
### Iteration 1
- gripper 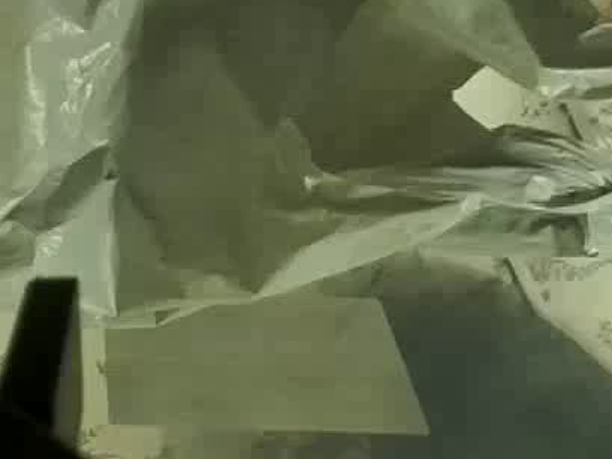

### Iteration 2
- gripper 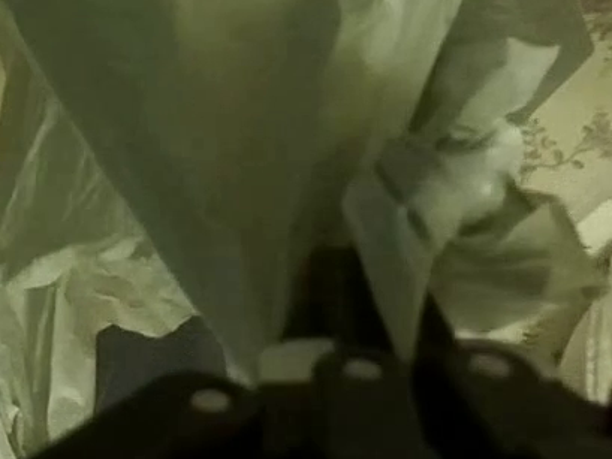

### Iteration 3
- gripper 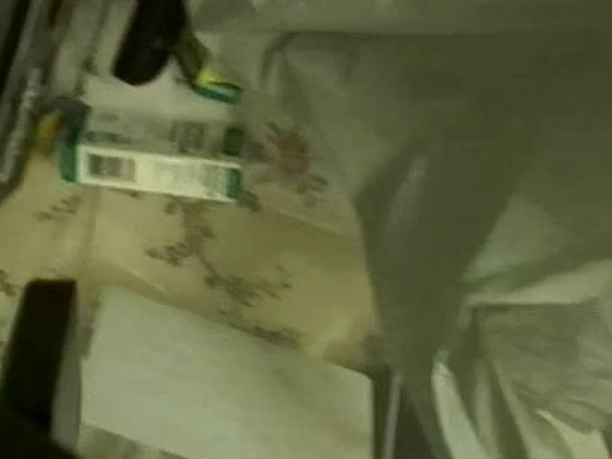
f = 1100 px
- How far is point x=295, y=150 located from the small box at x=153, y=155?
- 3 inches
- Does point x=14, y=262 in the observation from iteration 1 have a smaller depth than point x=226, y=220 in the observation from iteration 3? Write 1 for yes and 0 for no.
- 1
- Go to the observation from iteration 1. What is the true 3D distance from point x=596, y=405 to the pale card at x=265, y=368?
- 8 inches
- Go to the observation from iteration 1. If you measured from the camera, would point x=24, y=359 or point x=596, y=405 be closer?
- point x=24, y=359
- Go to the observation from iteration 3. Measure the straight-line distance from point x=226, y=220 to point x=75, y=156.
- 4 inches
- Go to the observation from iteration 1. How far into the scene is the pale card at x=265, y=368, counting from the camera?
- 23 inches
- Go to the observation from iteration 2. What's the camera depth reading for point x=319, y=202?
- 7 inches
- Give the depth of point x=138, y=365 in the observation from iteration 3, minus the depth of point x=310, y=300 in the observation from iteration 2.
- 15 inches
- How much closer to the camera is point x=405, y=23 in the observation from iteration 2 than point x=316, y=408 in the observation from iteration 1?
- 15 inches
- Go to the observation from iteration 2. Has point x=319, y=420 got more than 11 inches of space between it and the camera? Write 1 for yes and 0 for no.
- 0
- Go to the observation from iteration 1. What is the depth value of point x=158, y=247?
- 17 inches
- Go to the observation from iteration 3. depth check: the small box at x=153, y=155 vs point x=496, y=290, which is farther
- the small box at x=153, y=155
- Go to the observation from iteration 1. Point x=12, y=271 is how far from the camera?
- 17 inches
